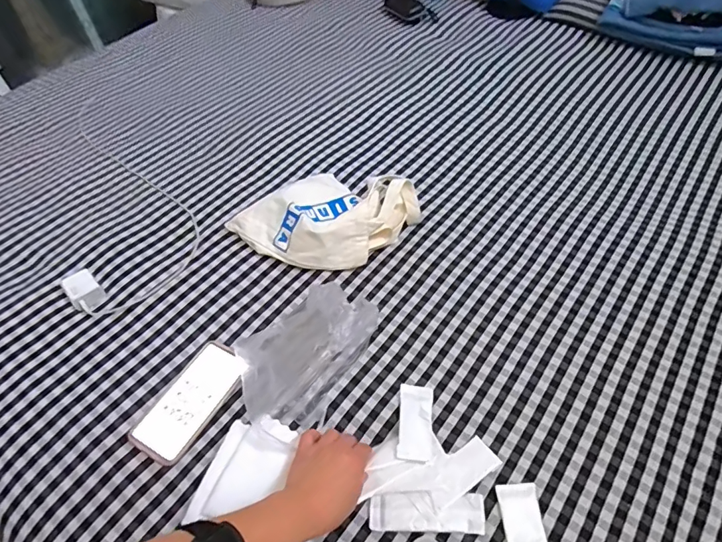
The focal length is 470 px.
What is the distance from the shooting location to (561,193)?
918 millimetres

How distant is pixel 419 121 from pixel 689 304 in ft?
2.119

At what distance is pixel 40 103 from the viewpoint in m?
1.170

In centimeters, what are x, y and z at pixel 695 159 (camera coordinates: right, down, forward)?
(69.0, -23.1, 96.7)

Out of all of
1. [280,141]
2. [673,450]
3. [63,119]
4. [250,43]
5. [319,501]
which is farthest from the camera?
[250,43]

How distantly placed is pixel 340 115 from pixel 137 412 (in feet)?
2.549

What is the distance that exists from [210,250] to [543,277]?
573mm

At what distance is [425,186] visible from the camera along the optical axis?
3.087 ft

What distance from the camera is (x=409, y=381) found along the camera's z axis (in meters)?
0.653

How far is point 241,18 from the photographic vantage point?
1.540 metres

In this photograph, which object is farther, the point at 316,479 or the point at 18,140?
the point at 18,140

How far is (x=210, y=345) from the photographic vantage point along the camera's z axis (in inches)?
27.09

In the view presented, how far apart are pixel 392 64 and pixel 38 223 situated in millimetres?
931

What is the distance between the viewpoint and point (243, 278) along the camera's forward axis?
0.781 metres

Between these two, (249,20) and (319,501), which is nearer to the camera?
(319,501)

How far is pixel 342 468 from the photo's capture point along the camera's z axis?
0.492 metres

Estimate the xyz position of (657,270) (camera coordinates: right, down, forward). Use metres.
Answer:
(0.490, -0.002, 0.775)

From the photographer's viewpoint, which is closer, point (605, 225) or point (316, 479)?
point (316, 479)

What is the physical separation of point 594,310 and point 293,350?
46.2 centimetres

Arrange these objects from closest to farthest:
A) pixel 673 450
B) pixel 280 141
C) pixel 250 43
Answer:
1. pixel 673 450
2. pixel 280 141
3. pixel 250 43

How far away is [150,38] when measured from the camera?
1458 mm

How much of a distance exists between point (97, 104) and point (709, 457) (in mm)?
1465

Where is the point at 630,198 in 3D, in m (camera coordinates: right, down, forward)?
(0.522, -0.140, 0.909)
